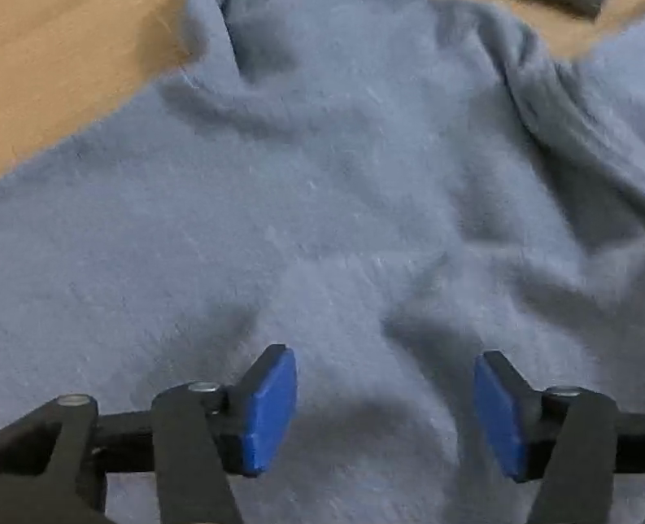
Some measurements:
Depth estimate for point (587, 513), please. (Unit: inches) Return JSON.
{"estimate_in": 2.5}
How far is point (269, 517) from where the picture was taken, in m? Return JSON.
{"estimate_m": 0.205}
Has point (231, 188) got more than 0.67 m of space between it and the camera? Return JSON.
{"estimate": false}
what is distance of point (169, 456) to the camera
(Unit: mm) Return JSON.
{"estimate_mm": 82}
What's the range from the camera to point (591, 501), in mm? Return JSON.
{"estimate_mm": 66}
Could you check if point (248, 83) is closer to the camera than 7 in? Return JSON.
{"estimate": false}
